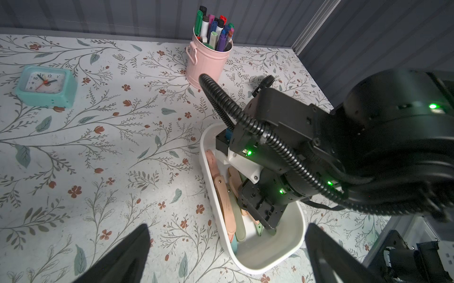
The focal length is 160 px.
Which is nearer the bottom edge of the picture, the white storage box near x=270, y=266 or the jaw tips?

the white storage box near x=270, y=266

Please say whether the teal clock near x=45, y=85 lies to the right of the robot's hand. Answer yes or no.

no

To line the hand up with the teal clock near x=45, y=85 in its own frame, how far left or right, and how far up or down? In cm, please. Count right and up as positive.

[-30.8, 4.6]

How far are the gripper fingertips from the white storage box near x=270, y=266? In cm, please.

20.4

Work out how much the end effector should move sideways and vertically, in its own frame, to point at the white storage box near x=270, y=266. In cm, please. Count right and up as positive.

[6.6, -17.9]

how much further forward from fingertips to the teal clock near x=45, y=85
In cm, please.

21.9

